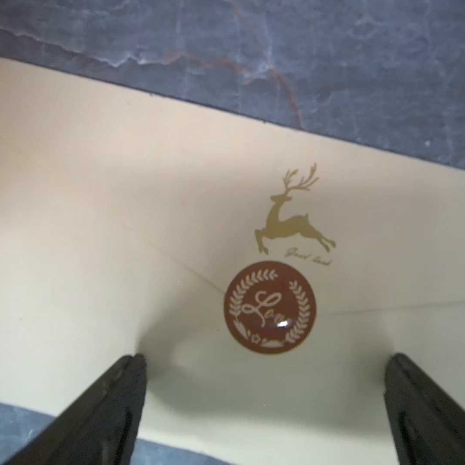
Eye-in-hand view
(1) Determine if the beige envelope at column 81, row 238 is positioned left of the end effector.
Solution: Yes.
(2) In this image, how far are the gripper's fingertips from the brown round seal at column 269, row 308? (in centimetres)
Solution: 1.9 cm.
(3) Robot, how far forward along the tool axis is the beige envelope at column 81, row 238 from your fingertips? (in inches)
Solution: 0.7 in.
